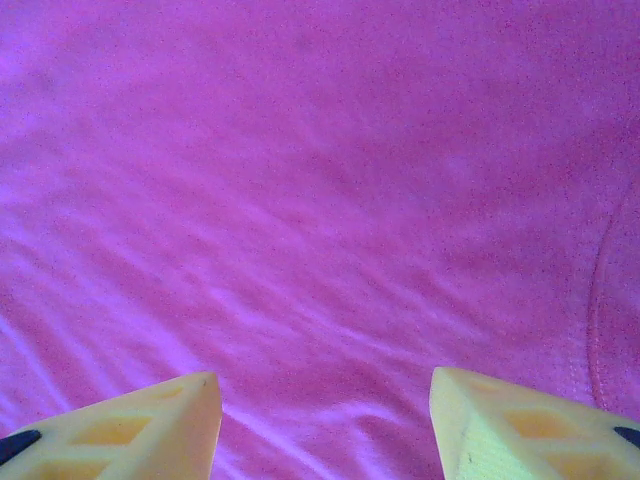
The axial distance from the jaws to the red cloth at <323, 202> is 6.5 centimetres.
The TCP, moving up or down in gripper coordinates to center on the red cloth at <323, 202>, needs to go 2.4 centimetres up.
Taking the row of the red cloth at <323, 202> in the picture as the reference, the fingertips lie below it.
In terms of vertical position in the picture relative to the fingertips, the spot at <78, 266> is further up.
